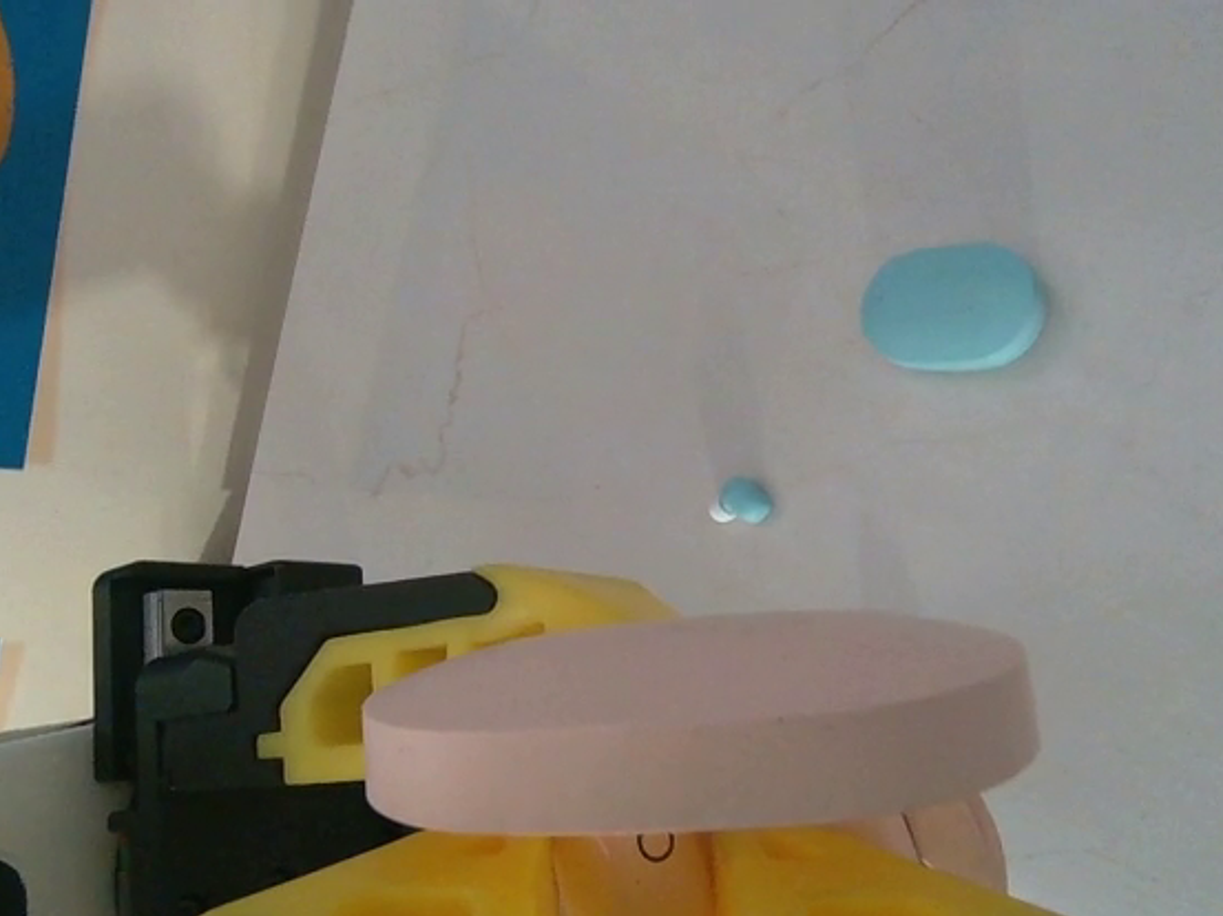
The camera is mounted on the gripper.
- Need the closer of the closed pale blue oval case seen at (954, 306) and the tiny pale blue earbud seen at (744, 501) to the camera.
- the closed pale blue oval case
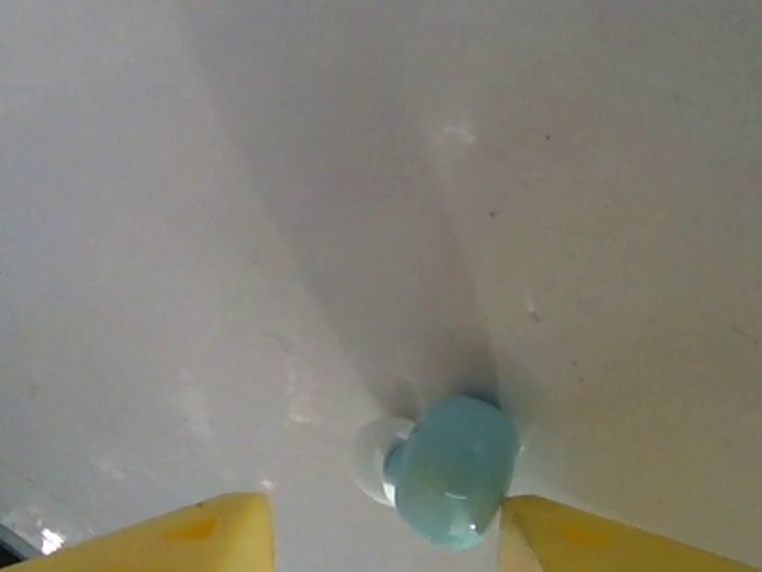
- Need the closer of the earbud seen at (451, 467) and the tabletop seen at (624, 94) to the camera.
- the tabletop
